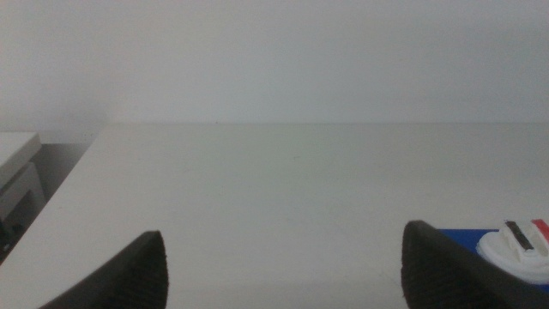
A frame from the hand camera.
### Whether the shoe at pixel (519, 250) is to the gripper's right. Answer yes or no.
Yes.

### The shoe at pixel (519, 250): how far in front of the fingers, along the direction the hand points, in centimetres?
20.2 cm.

